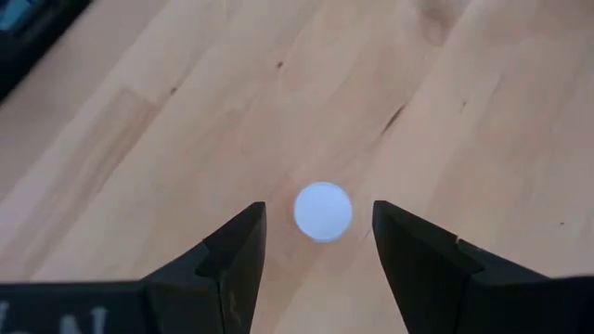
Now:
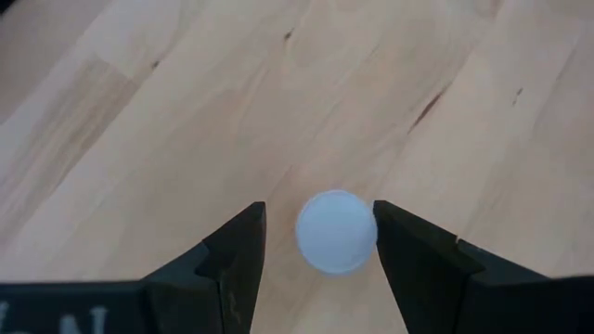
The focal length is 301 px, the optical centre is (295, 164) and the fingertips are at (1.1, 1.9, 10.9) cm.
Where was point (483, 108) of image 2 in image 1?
[436, 118]
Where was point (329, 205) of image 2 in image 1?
[318, 193]
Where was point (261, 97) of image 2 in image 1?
[260, 115]
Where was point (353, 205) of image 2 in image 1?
[336, 192]
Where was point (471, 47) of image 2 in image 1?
[426, 71]
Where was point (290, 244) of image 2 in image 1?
[288, 227]
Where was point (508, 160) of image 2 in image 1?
[457, 158]
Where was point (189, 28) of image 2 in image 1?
[200, 60]
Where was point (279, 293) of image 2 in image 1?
[280, 269]
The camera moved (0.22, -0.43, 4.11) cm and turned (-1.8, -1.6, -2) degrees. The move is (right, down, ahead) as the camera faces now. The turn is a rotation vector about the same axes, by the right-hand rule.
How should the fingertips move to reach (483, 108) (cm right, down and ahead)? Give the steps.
Match in image 1: (436, 118)
Lens distortion: small
Without the rotation = (436, 118) rotated by (1.8, 1.6, 2) degrees = (449, 113)
Shift in x = 449 - 483 = -34 px
Pixels from centre = 449 - 295 = 154 px
Depth = (focal length × move right - pixels from centre × move ahead) / shift = (301 × 0.22 - 154 × 4.11) / (-34) = (66.22 - 632.94) / (-34) = -566.72 / (-34) = 16.7 cm
Right of the camera = (x - centre x) × depth / focal length = (483 - 295) × 16.7 / 301 = 10.4 cm
Down from the camera = (y - centre y) × depth / focal length = (108 - 164) × 16.7 / 301 = -3.1 cm
From the fingertips = (right, down, depth) - fingertips = (10.4, -3.1, 16.7) - (1.1, 1.9, 10.9) = (9.3, -5.0, 5.8) cm
If I closed now, would that point be between the fingertips? no
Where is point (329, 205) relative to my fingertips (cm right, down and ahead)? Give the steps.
Match in image 1: (318, 193)
Lens distortion: small
Without the rotation = (318, 193) rotated by (1.8, 1.6, 2) degrees = (326, 184)
Shift in y = 184 - 205 = -21 px
Pixels from centre = 184 - 164 = 20 px
Depth = (focal length × move down - pixels from centre × move ahead) / shift = (301 × (-0.43) - 20 × 4.11) / (-21) = (-129.43 - 82.2) / (-21) = -211.63 / (-21) = 10.1 cm
Right of the camera = (x - centre x) × depth / focal length = (329 - 295) × 10.1 / 301 = 1.1 cm
Down from the camera = (y - centre y) × depth / focal length = (205 - 164) × 10.1 / 301 = 1.4 cm
From the fingertips = (right, down, depth) - fingertips = (1.1, 1.4, 10.1) - (1.1, 1.9, 10.9) = (0.0, -0.5, -0.8) cm
If I closed now, would that point be between the fingertips? yes
